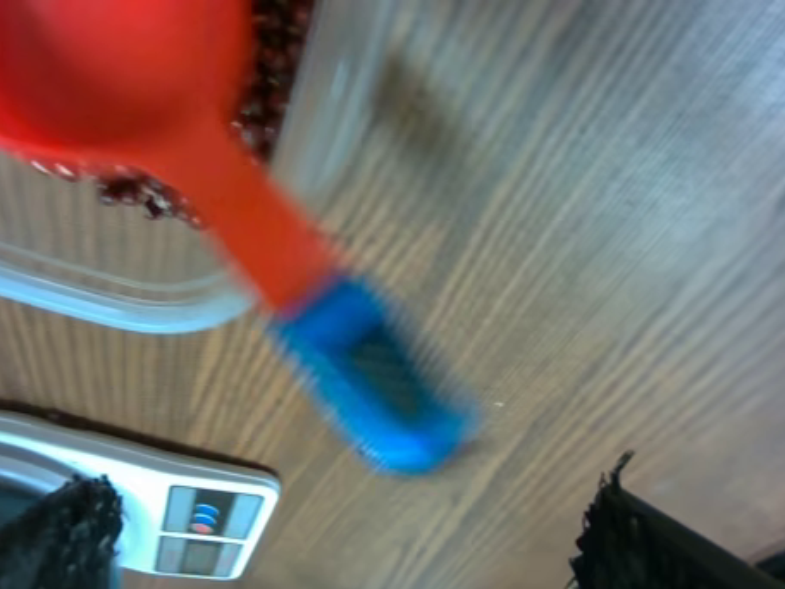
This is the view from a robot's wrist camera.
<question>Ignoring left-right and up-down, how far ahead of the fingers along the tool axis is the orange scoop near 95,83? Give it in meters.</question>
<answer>0.055m</answer>
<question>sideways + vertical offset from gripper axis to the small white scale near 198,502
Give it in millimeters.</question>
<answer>left 95mm and down 170mm</answer>
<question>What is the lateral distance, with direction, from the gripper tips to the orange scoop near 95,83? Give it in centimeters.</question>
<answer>left 5.6cm</answer>
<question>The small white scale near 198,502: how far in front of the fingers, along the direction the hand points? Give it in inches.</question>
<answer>7.1in</answer>
